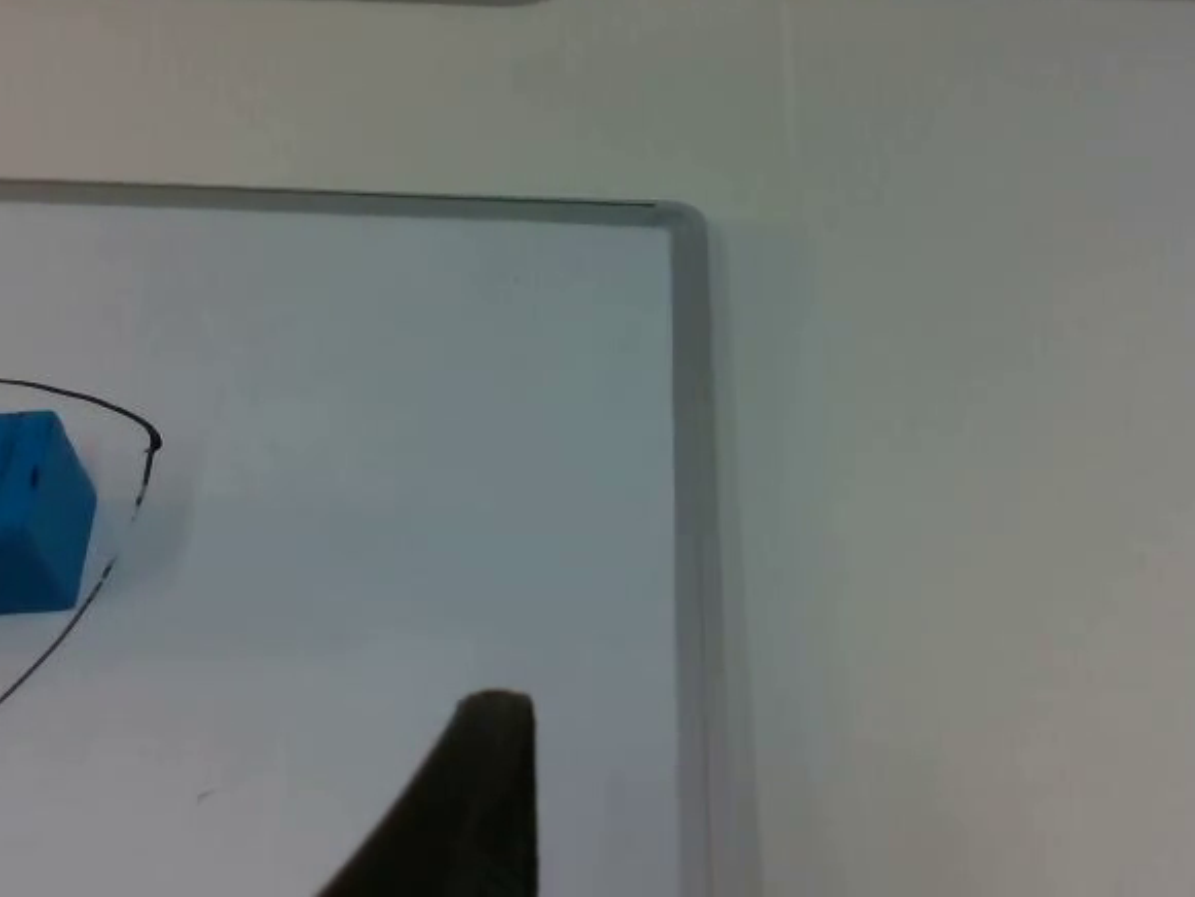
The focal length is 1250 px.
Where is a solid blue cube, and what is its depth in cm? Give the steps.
Pixel: (13, 490)
Edge pixels: (15, 414), (15, 612)
Size in pixels = 612 - 414 = 198 px
Actual size ~ 6.6 cm
Distance = focal length * actual size / size in pixels = 1250 * 6.6 / 198 = 41.7 cm
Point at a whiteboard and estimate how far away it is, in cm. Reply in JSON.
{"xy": [435, 490], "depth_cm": 46.3}
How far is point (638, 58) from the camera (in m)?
0.65
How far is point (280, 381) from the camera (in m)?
0.50
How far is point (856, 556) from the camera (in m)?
0.45
